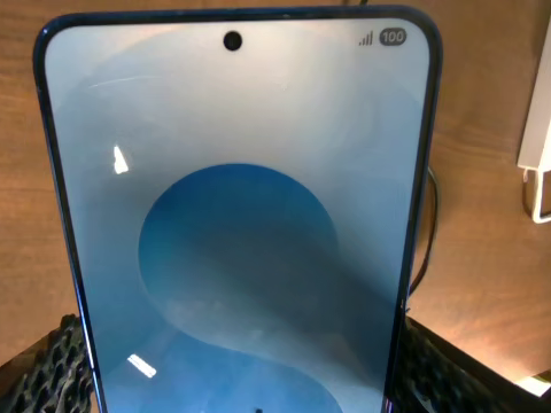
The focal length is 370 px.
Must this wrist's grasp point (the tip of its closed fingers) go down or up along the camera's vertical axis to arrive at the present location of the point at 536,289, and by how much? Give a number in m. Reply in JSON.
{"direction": "down", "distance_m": 0.098}

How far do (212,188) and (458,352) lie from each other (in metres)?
0.059

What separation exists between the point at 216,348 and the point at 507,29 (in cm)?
43.9

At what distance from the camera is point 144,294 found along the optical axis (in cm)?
8.3

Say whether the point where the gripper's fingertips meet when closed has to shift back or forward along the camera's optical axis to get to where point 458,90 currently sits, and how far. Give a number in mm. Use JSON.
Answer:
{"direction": "forward", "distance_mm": 279}

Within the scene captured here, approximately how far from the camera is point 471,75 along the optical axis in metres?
0.377

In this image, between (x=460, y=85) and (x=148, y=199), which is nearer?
(x=148, y=199)

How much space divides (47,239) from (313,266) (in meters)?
0.195

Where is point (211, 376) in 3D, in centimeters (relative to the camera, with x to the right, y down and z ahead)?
(-1.6, 4.2, 9.1)

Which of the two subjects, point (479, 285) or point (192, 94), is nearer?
point (192, 94)

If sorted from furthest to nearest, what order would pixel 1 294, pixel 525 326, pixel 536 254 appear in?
pixel 525 326, pixel 536 254, pixel 1 294

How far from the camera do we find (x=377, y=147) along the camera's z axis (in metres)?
0.076

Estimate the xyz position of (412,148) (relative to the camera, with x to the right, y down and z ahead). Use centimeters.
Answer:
(2.7, -1.2, 7.7)

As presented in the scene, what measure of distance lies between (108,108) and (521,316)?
71.9 cm

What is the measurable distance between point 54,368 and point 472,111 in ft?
1.395

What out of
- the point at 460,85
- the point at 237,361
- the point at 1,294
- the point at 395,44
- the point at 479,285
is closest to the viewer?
the point at 395,44

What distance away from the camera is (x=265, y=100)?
0.072m

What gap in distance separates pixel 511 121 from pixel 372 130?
444 mm

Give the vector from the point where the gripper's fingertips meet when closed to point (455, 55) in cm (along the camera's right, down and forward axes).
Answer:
(17.4, -17.4, 26.3)

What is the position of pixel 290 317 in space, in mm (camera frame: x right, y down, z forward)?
(3, 26, 88)

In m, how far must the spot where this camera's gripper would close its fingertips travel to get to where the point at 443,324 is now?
0.473

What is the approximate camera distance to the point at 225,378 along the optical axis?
0.091 metres

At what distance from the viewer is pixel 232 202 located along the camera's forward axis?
79mm

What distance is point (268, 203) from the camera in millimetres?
79

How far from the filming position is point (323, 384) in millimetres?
93

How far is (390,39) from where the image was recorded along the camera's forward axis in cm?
7.0

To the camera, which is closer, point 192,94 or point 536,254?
point 192,94
